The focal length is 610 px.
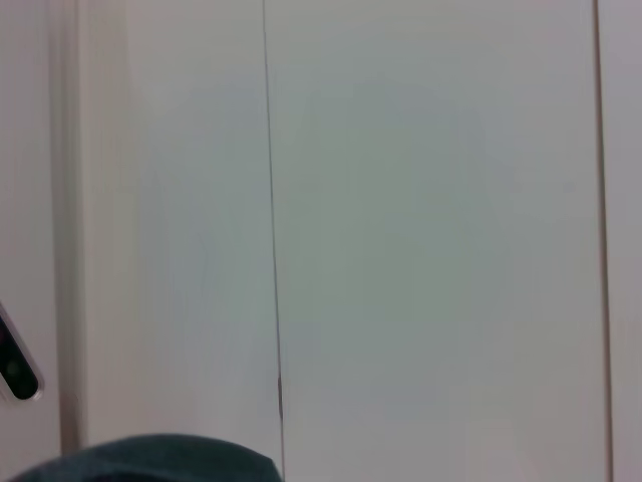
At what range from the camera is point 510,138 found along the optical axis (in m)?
0.415

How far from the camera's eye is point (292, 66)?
574 millimetres

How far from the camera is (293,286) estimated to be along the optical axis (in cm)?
59.2

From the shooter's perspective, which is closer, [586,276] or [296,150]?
[586,276]

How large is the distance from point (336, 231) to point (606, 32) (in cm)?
26.4

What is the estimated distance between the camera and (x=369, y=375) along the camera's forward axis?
521mm

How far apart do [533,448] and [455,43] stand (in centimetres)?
28.6

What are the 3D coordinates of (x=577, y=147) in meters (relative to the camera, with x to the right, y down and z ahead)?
(0.157, -0.060, 0.385)

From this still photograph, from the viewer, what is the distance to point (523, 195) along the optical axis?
410mm

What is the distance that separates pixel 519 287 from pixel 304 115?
260 millimetres

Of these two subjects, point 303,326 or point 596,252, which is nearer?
point 596,252

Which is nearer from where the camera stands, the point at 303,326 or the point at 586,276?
the point at 586,276

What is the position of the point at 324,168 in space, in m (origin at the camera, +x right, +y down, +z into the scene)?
(-0.003, -0.068, 0.548)

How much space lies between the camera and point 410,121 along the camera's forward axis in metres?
0.474

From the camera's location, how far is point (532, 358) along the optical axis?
1.351 ft

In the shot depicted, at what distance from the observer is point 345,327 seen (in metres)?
0.541

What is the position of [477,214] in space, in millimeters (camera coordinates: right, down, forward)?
(107, -21, 435)

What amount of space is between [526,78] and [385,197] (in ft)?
0.470

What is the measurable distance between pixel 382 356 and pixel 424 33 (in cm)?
25.8

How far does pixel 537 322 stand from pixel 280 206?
0.927 feet

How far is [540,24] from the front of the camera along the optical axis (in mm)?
391
